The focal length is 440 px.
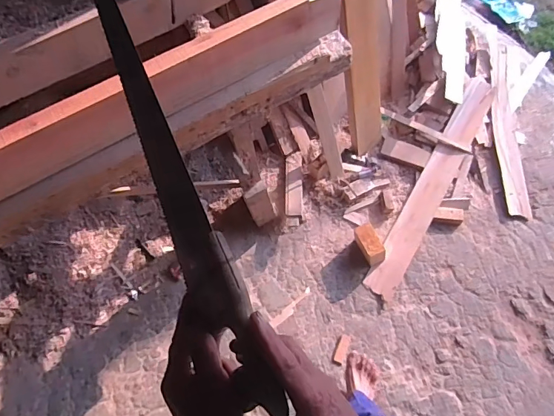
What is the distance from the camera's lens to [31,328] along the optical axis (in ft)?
4.511

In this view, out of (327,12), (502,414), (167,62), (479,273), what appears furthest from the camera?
(479,273)

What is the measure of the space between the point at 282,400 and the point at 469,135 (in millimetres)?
1506

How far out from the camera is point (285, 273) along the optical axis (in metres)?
1.517

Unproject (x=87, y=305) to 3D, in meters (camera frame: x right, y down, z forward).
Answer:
(-0.607, 0.312, 1.411)

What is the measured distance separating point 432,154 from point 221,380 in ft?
4.701

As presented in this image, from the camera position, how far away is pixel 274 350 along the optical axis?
1.174 feet

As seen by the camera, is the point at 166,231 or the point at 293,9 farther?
the point at 166,231

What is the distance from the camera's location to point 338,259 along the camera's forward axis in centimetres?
152.4

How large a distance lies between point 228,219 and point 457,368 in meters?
0.895

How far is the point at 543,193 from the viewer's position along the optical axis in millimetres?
1597

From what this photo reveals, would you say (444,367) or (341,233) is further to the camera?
(341,233)

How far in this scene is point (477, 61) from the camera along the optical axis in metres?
1.796

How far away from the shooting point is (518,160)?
5.341 ft

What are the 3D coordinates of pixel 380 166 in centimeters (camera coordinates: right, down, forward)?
(38.7, -15.6, 163.1)

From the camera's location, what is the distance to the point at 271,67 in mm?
988

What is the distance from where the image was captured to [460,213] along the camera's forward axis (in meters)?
1.558

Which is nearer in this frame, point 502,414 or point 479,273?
point 502,414

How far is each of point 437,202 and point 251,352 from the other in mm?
1323

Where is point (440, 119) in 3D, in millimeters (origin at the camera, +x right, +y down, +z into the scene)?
(628, -341, 1663)

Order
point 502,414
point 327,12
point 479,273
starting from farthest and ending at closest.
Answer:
point 479,273 → point 502,414 → point 327,12

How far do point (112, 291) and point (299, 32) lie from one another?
1009mm

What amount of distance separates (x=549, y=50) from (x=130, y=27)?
1846 mm
